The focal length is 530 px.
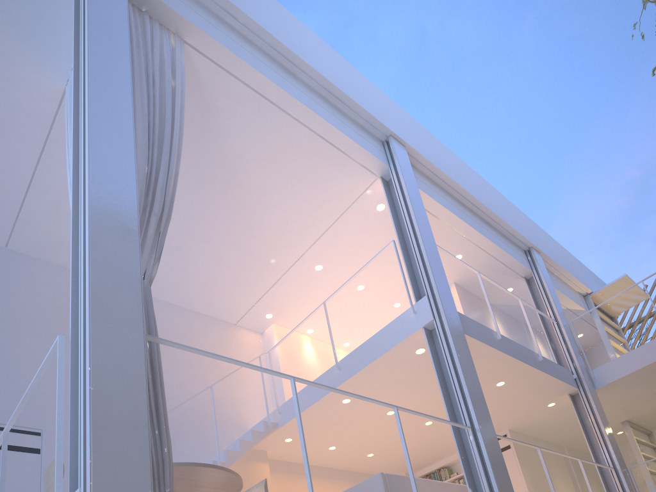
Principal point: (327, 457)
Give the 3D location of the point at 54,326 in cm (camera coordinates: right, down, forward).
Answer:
(-177, -85, 342)

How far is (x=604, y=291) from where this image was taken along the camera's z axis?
17.6ft

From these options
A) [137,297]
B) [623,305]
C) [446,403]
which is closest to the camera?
[137,297]

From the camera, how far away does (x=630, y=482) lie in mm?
3847

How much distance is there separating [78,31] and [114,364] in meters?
1.58

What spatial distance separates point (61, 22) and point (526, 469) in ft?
13.9

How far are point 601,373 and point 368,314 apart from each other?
6.51 feet

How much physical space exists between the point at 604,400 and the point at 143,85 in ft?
13.1

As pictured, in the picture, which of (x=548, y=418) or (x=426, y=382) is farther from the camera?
(x=548, y=418)

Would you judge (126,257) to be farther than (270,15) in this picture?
No

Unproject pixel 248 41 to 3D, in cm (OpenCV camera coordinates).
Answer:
(-41, -216, 274)

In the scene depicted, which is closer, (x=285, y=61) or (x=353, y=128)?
(x=285, y=61)

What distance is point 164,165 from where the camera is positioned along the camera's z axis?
201 centimetres

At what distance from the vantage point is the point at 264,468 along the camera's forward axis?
13.5ft

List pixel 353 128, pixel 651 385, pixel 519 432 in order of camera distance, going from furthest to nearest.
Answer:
pixel 519 432 > pixel 651 385 > pixel 353 128

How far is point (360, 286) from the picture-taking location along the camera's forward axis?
4.36 m

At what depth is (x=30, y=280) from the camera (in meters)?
3.43

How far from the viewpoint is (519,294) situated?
4842 millimetres

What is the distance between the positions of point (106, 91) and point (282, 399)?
2724 millimetres

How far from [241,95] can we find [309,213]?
896 mm

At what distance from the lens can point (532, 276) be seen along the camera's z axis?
463 centimetres

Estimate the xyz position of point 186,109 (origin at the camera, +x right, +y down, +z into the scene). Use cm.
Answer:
(-75, -185, 280)

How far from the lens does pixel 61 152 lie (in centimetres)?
289
